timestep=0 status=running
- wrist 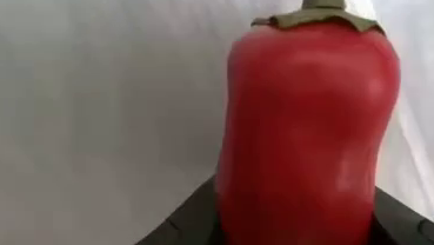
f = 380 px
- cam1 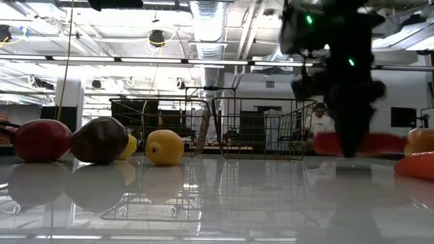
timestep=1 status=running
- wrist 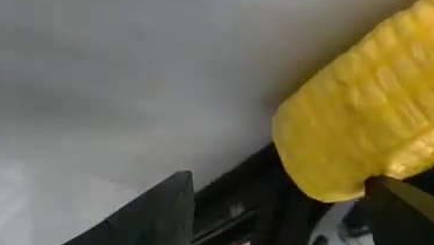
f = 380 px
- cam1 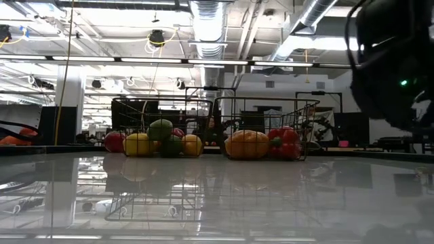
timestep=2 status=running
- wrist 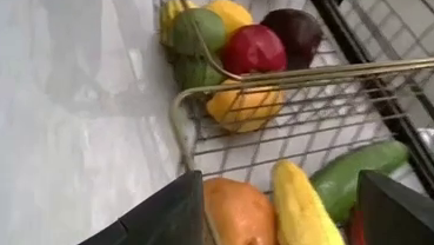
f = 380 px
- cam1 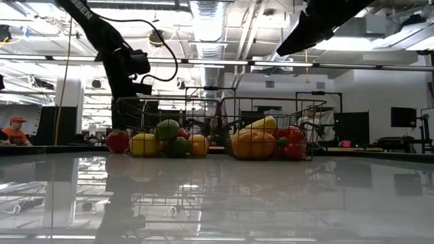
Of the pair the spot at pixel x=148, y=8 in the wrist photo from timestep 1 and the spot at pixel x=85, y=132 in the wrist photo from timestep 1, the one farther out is the spot at pixel x=85, y=132 in the wrist photo from timestep 1.
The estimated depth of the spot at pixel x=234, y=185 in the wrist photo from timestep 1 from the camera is 18.6 centimeters.
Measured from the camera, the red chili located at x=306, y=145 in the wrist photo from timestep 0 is 6.6 centimeters away.
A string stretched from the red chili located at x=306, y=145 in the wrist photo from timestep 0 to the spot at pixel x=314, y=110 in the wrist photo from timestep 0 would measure 0.6 centimeters.
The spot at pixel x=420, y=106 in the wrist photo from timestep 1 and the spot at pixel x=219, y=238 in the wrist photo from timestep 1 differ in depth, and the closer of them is the spot at pixel x=420, y=106 in the wrist photo from timestep 1.
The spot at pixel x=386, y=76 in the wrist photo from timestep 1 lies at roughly 10.7 centimeters from the camera.
